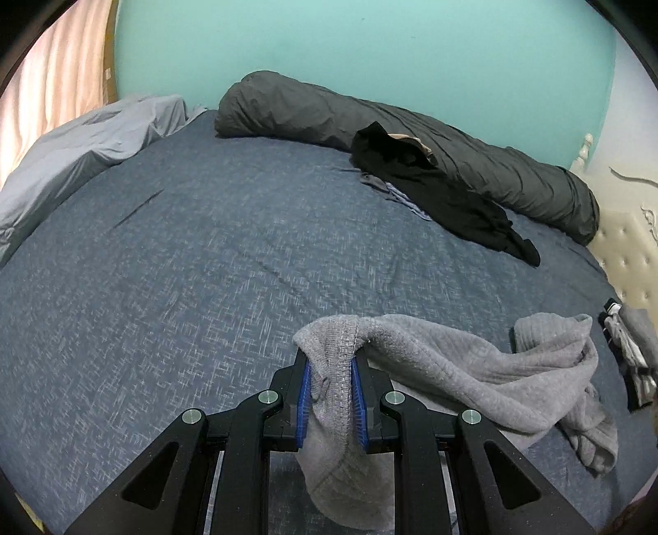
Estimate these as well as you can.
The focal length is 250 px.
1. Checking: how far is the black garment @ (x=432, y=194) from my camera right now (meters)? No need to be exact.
About 0.64 m.
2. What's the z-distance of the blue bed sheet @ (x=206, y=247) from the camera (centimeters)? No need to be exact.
About 38 cm.
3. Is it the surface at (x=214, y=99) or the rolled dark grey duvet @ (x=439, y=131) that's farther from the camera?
The surface at (x=214, y=99).
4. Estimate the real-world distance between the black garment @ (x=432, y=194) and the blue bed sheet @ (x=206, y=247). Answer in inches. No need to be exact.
About 23 in.
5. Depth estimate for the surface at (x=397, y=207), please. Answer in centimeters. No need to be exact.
About 59 cm.
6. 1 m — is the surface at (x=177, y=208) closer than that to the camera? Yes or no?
Yes.
